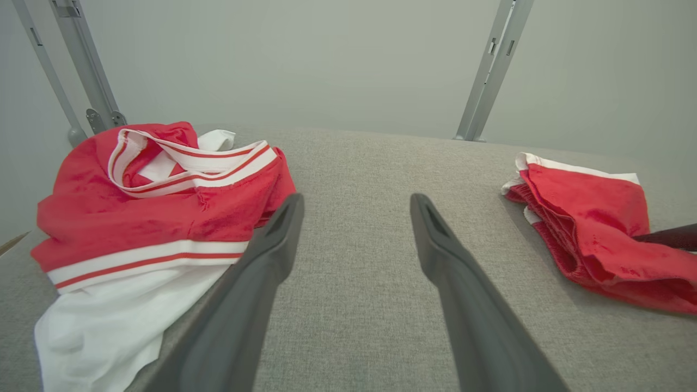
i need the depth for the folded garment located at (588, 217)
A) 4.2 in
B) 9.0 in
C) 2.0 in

B

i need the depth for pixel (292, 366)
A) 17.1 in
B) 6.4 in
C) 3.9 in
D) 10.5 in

B

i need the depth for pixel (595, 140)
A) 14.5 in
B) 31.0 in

B

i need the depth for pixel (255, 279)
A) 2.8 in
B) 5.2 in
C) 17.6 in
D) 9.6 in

A

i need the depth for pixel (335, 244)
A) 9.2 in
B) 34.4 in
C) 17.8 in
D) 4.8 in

A

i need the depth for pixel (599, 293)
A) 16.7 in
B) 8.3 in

B

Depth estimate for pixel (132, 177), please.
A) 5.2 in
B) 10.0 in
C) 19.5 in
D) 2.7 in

B

